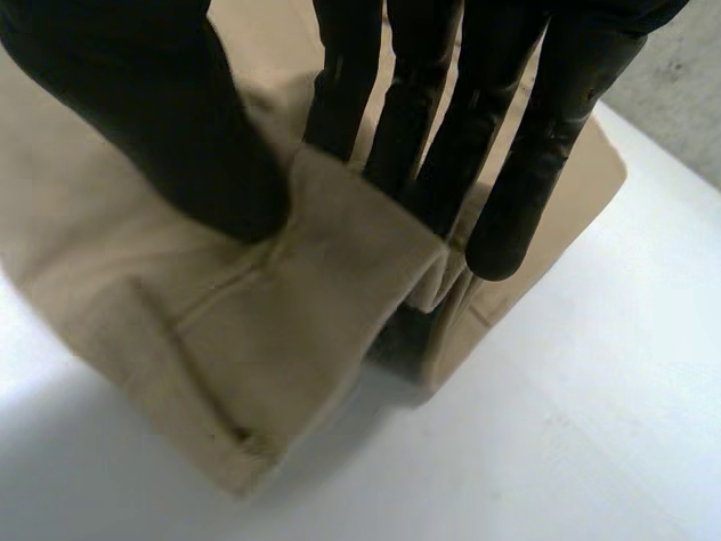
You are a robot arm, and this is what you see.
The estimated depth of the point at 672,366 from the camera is 23 cm.
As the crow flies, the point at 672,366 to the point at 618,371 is 5 cm.
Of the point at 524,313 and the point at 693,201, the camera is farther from the point at 693,201.
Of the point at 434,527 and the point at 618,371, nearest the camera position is the point at 434,527.
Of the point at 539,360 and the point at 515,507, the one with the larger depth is the point at 539,360.
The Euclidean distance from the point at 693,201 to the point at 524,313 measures 40 cm.
